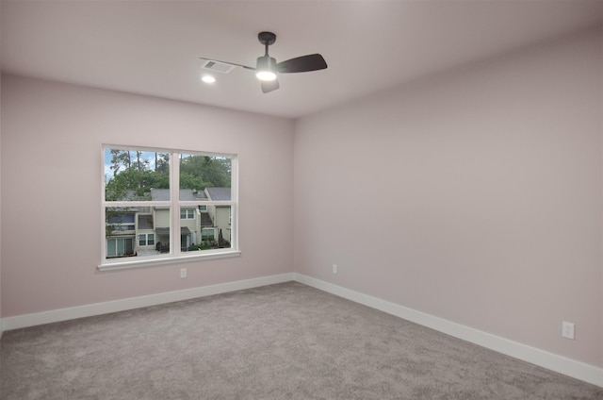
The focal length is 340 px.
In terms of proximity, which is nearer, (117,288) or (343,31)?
(343,31)

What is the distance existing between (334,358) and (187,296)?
2457 millimetres

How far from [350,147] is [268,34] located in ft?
7.33

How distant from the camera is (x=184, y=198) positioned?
185 inches

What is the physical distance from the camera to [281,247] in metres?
5.50

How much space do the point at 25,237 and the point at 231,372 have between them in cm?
268

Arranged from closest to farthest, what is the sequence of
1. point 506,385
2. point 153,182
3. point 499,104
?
point 506,385, point 499,104, point 153,182

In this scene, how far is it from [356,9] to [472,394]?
274 centimetres

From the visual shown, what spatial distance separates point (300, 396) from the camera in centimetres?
236

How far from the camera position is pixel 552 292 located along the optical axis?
2.73 m

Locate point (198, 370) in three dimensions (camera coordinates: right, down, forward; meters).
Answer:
(-0.81, 1.34, 2.71)

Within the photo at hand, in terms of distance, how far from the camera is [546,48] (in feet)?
9.06

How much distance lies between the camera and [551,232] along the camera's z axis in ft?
8.98

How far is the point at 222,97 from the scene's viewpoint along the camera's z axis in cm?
436

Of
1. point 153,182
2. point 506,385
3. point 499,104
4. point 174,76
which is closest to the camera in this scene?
point 506,385

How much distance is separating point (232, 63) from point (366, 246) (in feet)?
8.68

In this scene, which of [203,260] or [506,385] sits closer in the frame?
[506,385]

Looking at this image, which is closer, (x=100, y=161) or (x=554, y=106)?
(x=554, y=106)

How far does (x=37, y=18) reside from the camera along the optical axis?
2430 mm

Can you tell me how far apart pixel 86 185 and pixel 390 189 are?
3504mm

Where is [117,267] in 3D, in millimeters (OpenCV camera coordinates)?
(-2191, 801, 4094)

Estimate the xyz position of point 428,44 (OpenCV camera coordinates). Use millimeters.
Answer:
(1044, -1276, 2834)

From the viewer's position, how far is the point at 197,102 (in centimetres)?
458
